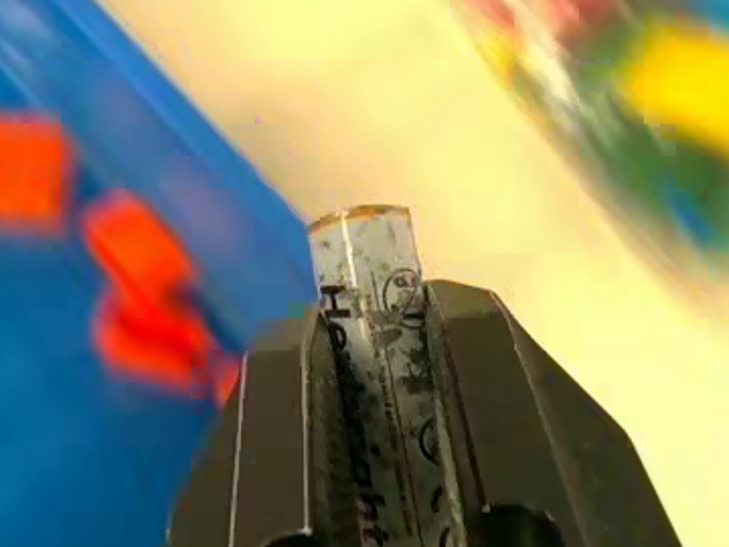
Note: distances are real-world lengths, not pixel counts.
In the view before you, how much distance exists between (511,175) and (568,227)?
3.1 centimetres

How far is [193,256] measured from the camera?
240 millimetres

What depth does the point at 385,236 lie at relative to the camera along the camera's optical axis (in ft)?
0.329

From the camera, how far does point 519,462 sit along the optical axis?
0.066 m

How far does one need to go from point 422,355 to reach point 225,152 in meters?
0.130

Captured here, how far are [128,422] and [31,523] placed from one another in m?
0.038

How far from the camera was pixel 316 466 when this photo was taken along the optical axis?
0.224 ft

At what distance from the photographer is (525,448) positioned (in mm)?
67

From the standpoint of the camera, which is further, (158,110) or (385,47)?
(385,47)

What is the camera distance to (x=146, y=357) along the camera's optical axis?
0.781 ft

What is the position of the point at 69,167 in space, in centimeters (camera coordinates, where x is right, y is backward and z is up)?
(-9.4, -24.9, 3.4)

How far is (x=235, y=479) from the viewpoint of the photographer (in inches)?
2.65

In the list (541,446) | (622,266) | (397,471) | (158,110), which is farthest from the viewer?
(622,266)

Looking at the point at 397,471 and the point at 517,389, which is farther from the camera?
the point at 397,471

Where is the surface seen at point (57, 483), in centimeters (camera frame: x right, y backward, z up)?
(-8.6, -21.9, -5.9)

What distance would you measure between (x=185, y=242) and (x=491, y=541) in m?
0.190

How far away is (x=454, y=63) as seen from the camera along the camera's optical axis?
13.55 inches

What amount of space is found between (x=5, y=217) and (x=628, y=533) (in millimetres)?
222

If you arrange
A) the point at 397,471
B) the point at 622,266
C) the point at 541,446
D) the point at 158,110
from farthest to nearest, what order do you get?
the point at 622,266 → the point at 158,110 → the point at 397,471 → the point at 541,446

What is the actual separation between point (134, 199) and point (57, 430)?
0.238 feet

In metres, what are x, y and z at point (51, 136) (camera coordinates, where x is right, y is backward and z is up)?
(-0.101, -0.252, 0.044)

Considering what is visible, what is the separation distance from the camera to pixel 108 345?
0.236m

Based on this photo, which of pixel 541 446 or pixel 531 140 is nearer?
pixel 541 446
